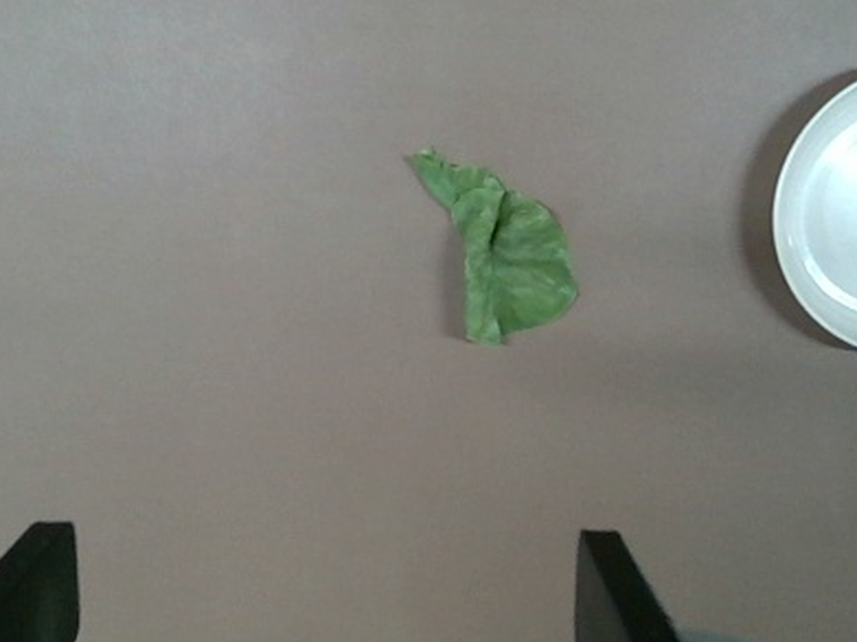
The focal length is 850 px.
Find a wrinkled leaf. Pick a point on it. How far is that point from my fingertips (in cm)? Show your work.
Where the fingertips would meet: pixel (328, 571), depth ≈ 16.4 cm
Wrinkled leaf: pixel (518, 279), depth ≈ 59.0 cm
Forward = object depth − fingertip depth = 59.0 − 16.4 = 42.6 cm
Right of the fingertips ≈ 10.5 cm
Down from the fingertips ≈ -4.2 cm
Total distance = √(forward² + right² + down²) = √(42.6² + 10.5² + (-4.2)²) = 44.1 cm
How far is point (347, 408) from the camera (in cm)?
61.6
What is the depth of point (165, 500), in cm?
63.2
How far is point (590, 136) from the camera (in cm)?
58.3
